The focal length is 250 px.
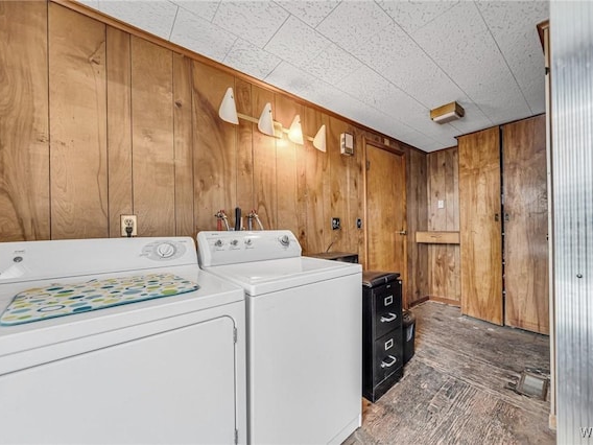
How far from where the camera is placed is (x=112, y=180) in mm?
1343

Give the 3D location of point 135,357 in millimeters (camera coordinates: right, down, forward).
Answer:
(-443, 375, 706)

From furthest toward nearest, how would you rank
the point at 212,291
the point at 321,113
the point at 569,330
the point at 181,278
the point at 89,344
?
1. the point at 321,113
2. the point at 181,278
3. the point at 212,291
4. the point at 89,344
5. the point at 569,330

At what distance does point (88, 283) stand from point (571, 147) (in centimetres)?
157

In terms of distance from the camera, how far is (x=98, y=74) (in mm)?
1320

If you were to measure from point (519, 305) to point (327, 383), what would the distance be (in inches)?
101

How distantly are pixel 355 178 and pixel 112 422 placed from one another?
8.09 feet

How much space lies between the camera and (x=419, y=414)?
1.45 meters

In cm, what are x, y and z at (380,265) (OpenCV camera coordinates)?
(101, 52, 290)

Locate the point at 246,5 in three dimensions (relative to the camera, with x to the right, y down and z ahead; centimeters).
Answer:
(-24, -106, 122)

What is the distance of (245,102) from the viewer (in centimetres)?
181

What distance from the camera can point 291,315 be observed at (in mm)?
1020

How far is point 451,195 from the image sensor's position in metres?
3.44

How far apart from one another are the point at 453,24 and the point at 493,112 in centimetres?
147

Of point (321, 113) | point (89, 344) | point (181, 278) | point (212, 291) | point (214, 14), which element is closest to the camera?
point (89, 344)

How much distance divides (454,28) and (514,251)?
2.36m

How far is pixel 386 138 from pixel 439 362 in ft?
7.95

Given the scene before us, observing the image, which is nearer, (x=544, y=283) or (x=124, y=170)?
(x=124, y=170)

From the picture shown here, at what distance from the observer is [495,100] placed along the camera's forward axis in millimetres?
2079

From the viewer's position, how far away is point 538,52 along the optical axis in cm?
147

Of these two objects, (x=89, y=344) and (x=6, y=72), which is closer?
(x=89, y=344)

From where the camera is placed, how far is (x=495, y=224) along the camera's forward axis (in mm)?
2648

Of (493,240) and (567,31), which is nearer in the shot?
(567,31)
